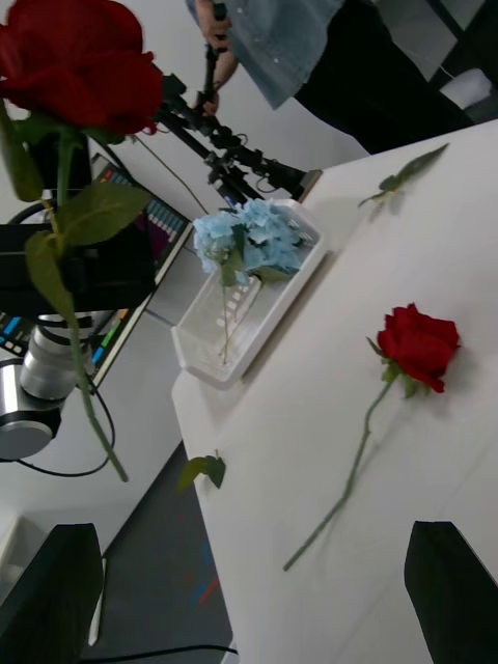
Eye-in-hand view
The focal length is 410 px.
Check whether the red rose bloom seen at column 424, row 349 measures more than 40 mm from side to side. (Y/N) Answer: Y
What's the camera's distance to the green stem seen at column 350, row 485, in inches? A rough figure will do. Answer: 17 in, roughly.
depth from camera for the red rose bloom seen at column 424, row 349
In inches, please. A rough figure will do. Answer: Approximately 15 in.
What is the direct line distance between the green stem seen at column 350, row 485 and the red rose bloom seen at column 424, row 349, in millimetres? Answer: That's roughly 165 mm.
